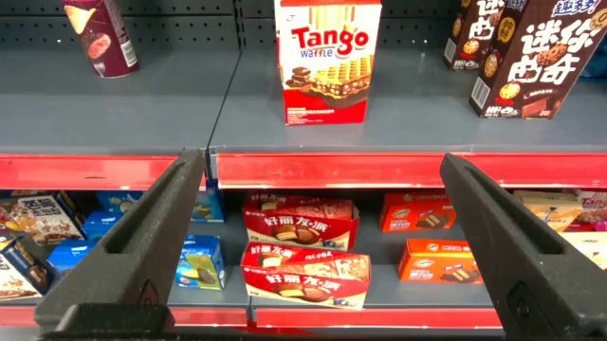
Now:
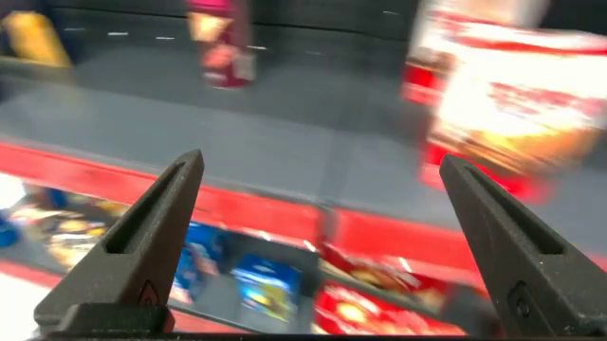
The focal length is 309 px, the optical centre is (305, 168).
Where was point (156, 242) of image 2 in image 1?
on the gripper
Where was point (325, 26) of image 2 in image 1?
[203, 13]
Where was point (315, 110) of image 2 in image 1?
[199, 84]
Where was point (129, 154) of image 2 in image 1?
[15, 144]
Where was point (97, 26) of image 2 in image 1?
out of view
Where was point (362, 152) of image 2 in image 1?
[239, 110]
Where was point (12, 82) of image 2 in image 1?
out of view
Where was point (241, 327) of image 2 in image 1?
[178, 305]
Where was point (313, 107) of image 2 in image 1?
[197, 82]
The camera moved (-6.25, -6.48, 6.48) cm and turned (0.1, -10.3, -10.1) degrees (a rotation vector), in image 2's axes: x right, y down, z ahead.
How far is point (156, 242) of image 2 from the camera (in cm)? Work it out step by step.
Same point in image 1: it moves with the camera, so can't triangulate
Depth ≈ 8.1 cm
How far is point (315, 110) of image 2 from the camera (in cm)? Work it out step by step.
Same point in image 1: (199, 84)
Lens distortion: small
Corrected for the turn = (199, 84) rotated by (-0.1, 10.3, 10.1) degrees = (273, 76)
Parallax in x = 273 - 315 = -42 px
Pixels from centre = 273 - 305 = -32 px
Depth = (focal length * move right - pixels from centre * move ahead) / parallax = (309 * (-6.25) - (-32) * 6.48) / (-42) = (-1931.25 - (-207.36)) / (-42) = -1723.89 / (-42) = 41.0 cm
